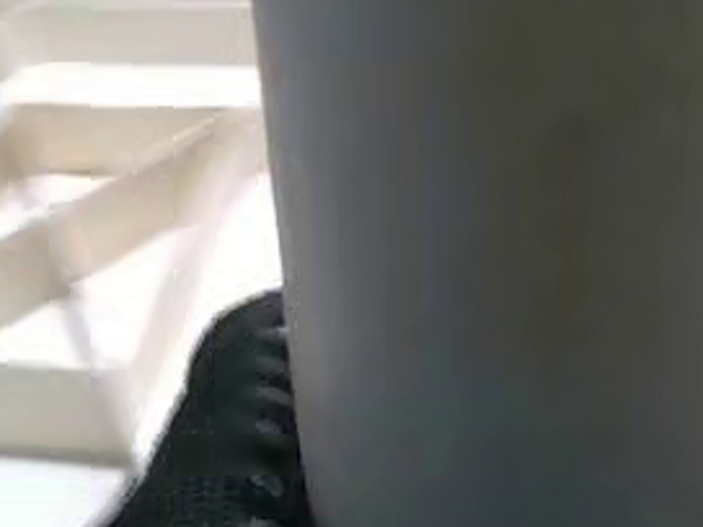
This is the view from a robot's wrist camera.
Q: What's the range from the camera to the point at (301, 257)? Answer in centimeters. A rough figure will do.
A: 6 cm
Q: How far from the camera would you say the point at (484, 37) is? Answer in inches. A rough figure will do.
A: 2 in
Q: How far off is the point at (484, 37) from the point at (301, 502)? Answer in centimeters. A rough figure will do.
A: 3 cm
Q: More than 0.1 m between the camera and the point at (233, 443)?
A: Nope
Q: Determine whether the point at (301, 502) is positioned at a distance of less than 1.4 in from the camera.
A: Nope
